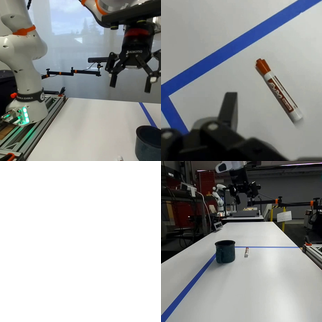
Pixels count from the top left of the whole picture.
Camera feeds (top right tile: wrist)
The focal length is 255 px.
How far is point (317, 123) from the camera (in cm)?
42.5
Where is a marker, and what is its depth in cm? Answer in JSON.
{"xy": [279, 92], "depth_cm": 42.8}
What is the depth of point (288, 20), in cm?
44.7
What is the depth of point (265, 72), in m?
0.435
